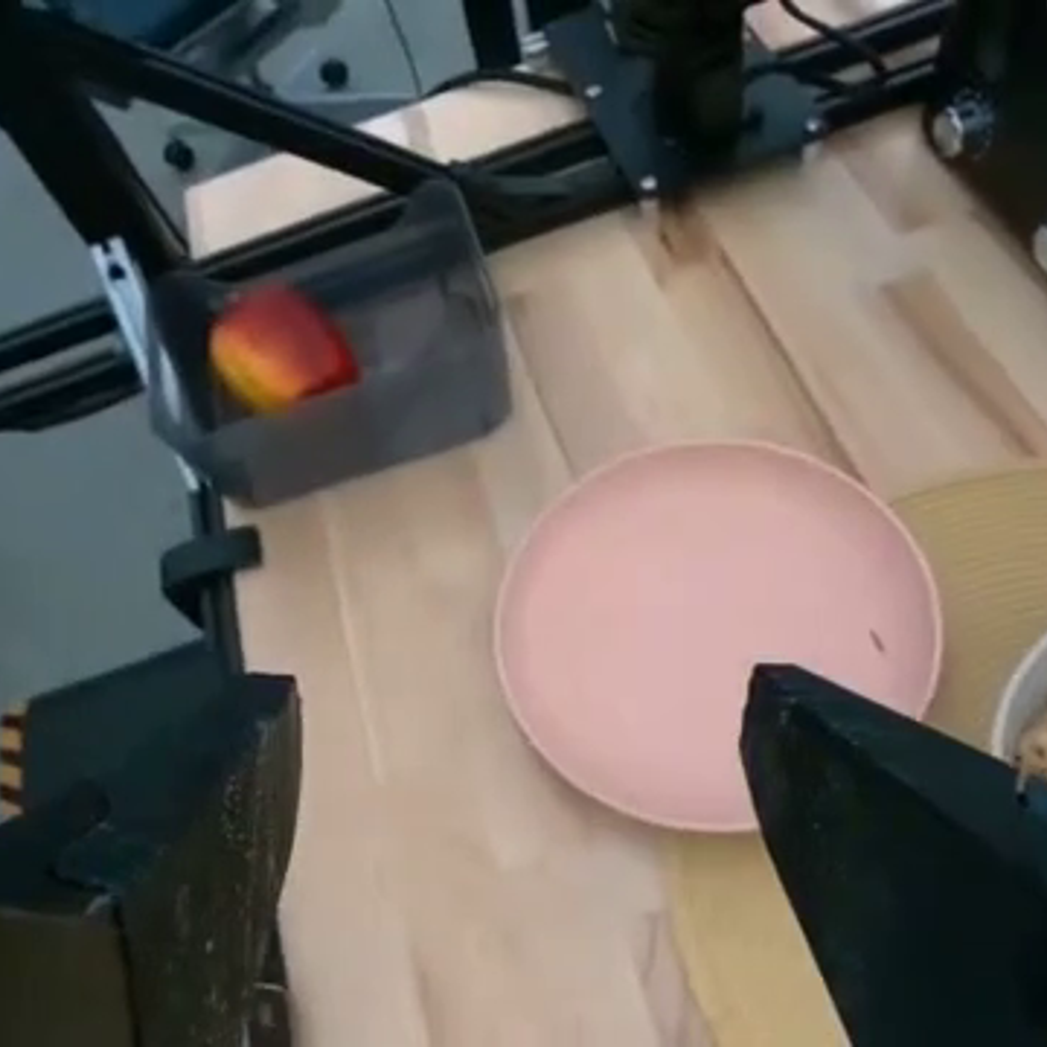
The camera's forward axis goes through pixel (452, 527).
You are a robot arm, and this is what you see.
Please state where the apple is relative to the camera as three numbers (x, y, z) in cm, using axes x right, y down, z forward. (-8.9, -10.2, 52.3)
